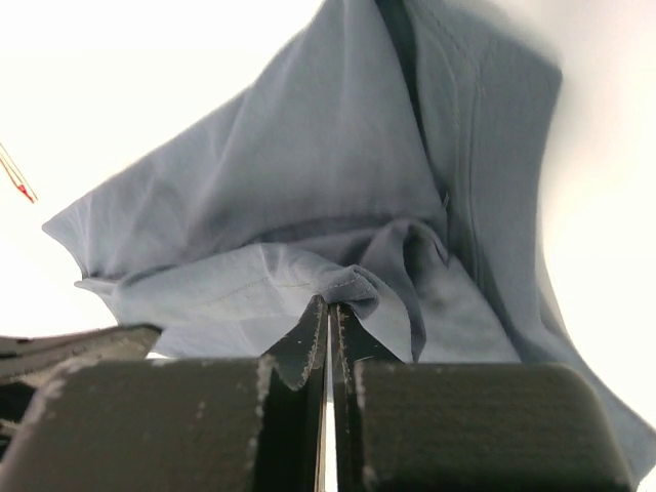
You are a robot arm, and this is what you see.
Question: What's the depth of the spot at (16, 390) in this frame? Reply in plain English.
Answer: Looks like 9 inches.

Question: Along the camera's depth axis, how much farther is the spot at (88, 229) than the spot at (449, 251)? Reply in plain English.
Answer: 10 inches, approximately.

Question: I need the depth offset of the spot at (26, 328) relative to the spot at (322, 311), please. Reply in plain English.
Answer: 24 inches behind.

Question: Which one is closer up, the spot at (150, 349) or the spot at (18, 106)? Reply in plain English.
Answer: That's the spot at (150, 349).

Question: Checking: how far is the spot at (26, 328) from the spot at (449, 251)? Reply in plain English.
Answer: I'd say 34 inches.

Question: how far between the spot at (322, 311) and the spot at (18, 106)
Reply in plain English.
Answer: Around 22 inches.

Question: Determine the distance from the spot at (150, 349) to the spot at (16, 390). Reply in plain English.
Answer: My estimate is 3 inches.

